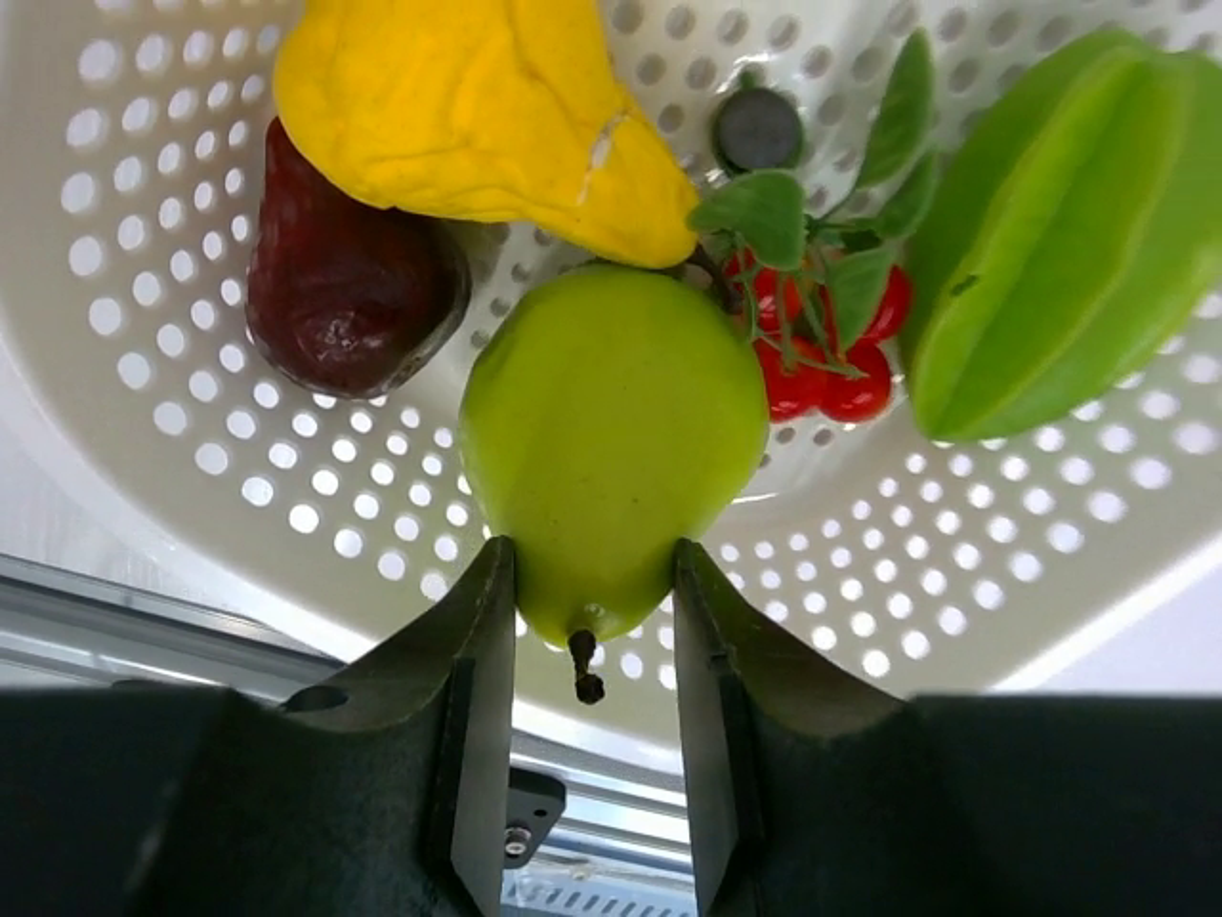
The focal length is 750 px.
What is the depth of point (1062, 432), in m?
0.191
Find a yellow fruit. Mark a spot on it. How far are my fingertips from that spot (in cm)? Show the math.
Where the fingertips would meet: at (604, 562), depth: about 14.9 cm
Yellow fruit: at (472, 109), depth: about 12.6 cm
Ahead = object depth - fingertip depth = 12.6 - 14.9 = -2.3 cm
Right of the fingertips: about -2.2 cm
Down from the fingertips: about -8.0 cm
Distance = sqrt(ahead^2 + right^2 + down^2) = sqrt((-2.3)^2 + (-2.2)^2 + (-8.0)^2) = 8.6 cm
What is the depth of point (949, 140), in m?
0.187
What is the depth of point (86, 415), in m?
0.137
